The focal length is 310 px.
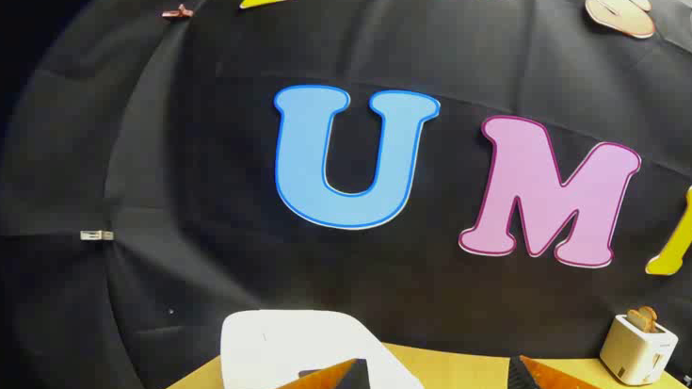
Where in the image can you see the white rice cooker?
(310, 371)

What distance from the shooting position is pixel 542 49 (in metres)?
0.440

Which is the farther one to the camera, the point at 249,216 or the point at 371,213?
the point at 249,216

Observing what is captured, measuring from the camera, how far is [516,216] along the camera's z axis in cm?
50.8

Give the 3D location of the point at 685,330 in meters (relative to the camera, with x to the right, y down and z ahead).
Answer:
(0.883, 0.402, 0.325)

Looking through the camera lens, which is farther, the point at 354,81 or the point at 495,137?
the point at 354,81

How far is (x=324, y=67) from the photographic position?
1.917 ft

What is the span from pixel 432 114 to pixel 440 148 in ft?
0.245

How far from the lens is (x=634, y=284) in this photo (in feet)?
1.402

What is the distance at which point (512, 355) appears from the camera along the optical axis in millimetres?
564

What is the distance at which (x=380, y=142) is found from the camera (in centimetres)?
56.7

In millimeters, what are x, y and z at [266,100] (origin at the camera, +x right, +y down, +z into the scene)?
(-187, -234, 630)

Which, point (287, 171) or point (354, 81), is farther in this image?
point (287, 171)

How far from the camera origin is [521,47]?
45.5cm

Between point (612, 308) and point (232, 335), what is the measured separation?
808 millimetres

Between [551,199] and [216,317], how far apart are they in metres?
0.905

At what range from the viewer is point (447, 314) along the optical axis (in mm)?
596
